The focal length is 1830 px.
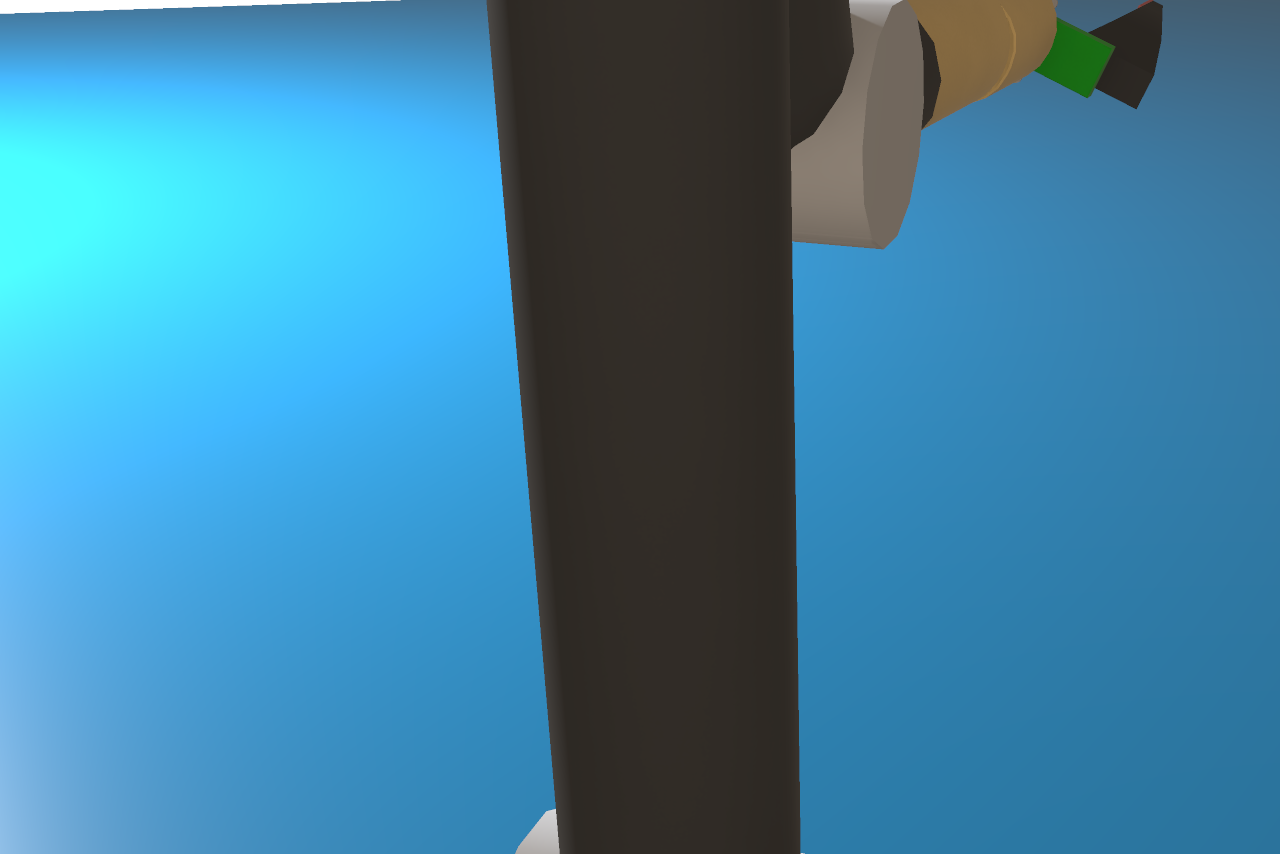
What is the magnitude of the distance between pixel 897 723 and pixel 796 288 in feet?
2.10

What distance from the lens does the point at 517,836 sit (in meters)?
0.67

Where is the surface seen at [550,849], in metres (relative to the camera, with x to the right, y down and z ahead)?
(-0.020, 0.092, 0.400)

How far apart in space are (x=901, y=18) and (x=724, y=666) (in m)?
0.22

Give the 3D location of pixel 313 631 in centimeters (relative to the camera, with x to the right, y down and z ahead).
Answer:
(-14.8, 9.3, 83.1)

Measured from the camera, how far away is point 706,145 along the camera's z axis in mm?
299

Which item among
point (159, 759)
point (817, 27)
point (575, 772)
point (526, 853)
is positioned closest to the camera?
point (575, 772)

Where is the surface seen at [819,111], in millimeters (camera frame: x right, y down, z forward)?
(45, -80, 464)

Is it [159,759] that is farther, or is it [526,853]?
[159,759]

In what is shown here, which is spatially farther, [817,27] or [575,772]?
[817,27]

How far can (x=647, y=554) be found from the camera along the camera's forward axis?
330 millimetres

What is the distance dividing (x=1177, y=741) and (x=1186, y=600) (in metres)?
0.13

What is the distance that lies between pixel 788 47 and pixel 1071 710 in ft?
1.65

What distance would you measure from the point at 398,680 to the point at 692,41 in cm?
53.6

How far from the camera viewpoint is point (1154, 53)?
0.68 meters

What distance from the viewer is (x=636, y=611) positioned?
336 millimetres

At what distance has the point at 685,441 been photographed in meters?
0.32

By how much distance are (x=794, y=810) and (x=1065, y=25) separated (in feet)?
1.25

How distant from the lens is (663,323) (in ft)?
1.02

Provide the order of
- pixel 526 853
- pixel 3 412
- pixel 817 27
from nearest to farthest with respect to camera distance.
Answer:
1. pixel 526 853
2. pixel 817 27
3. pixel 3 412

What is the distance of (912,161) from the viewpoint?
1.709 ft

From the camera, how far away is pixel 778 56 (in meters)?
0.31
